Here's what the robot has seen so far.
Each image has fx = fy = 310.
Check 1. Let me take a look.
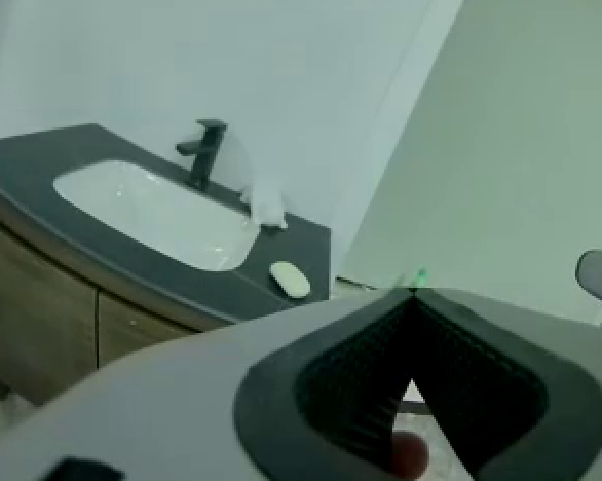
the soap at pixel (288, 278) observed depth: 62 centimeters
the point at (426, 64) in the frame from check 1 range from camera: 71 centimeters
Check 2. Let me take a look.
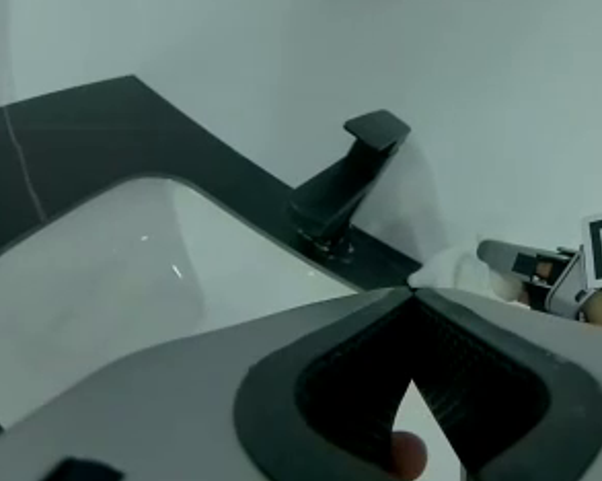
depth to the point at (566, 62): 21 centimeters
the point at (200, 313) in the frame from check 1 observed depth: 52 centimeters
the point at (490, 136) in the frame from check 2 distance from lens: 29 centimeters
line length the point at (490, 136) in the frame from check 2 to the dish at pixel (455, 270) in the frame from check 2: 17 centimeters
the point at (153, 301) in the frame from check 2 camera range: 38 centimeters
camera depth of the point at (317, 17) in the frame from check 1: 69 centimeters
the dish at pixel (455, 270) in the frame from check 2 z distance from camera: 35 centimeters
